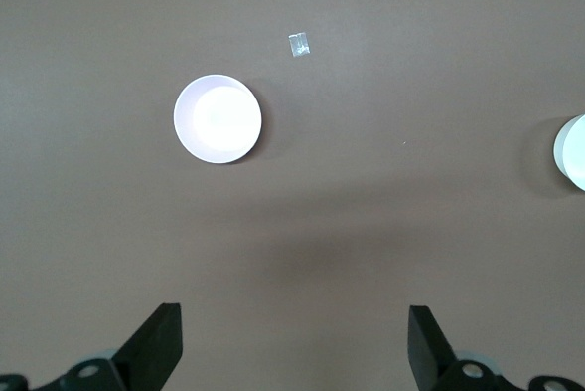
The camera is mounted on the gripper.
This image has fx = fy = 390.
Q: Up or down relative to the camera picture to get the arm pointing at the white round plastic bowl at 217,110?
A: Up
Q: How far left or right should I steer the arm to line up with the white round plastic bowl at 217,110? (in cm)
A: 14.0 cm left
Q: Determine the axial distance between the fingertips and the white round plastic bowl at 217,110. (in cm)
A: 40.1 cm
